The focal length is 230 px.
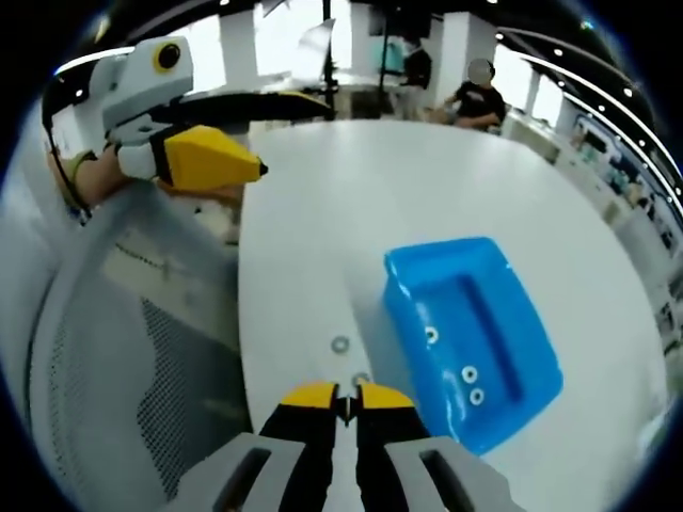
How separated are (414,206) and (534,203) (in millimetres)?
328

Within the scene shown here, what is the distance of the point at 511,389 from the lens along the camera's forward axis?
148mm

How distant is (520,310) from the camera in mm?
158

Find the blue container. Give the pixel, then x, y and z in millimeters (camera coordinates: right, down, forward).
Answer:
(502,309), at (154, 37, 180)

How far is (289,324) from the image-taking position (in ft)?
0.643

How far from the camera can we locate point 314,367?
0.571 feet

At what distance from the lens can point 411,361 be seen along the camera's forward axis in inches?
6.53

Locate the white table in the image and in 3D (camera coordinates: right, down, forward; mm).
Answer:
(321, 224), at (-29, -59, 275)

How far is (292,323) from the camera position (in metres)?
0.197

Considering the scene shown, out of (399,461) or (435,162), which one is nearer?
(399,461)

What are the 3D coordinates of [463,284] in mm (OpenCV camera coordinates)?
(128, 13, 220)

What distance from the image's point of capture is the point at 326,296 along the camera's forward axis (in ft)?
0.704

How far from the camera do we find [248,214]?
0.940 ft

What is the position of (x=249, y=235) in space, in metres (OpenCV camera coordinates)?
(-0.120, -0.046, 0.263)

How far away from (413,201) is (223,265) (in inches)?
10.60

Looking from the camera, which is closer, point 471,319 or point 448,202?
point 471,319

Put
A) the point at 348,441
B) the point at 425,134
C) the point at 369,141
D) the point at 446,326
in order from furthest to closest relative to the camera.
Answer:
the point at 425,134 → the point at 369,141 → the point at 446,326 → the point at 348,441

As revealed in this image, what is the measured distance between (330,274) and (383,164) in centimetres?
26.4

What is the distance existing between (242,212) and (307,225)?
0.104 meters
